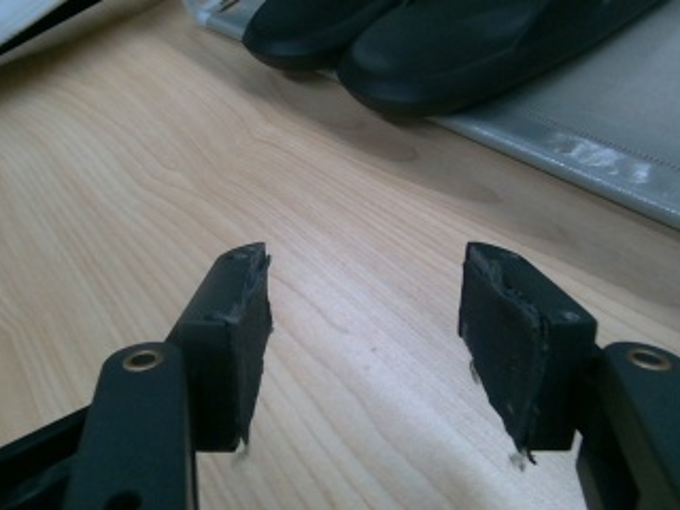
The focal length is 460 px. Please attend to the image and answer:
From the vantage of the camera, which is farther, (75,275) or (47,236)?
(47,236)

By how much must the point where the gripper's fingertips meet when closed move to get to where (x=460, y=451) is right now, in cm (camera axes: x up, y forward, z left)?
(-6.0, 4.4, -3.4)

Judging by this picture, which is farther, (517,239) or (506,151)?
(506,151)

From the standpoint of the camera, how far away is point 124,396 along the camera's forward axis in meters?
0.061

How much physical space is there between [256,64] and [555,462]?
0.302 m

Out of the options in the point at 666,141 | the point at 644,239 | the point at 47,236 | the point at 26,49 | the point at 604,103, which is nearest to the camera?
the point at 644,239

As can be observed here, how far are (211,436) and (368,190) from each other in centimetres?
17.6

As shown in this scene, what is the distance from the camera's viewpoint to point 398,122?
263 millimetres

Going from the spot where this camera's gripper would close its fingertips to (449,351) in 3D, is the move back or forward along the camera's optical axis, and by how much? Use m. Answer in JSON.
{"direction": "forward", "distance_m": 0.065}

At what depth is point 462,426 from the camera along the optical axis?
0.528 feet

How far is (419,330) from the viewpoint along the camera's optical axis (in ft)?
0.608

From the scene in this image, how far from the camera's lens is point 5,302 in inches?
9.39

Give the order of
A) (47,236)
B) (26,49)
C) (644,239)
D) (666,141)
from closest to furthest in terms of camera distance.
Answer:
(644,239) → (666,141) → (47,236) → (26,49)

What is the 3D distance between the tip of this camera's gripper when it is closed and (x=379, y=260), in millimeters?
97

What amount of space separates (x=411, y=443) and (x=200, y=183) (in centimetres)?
18.2

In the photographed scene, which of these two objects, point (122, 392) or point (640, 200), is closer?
point (122, 392)

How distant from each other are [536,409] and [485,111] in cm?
19.9

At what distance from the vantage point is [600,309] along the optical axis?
0.176 metres

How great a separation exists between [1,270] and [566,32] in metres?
0.328

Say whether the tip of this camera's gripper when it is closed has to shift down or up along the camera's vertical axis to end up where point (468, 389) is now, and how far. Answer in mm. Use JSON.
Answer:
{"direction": "down", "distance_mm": 42}

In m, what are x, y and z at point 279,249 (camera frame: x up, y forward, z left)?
(0.003, 0.224, 0.029)

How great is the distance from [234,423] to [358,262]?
0.460ft

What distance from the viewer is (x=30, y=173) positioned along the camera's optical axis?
0.306 metres

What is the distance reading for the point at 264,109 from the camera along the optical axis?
0.971ft

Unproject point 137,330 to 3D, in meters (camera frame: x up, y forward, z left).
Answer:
(-0.035, 0.211, 0.094)

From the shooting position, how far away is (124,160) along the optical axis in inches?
11.56

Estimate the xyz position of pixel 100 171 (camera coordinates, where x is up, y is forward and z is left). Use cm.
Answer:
(5.4, 29.2, 15.3)
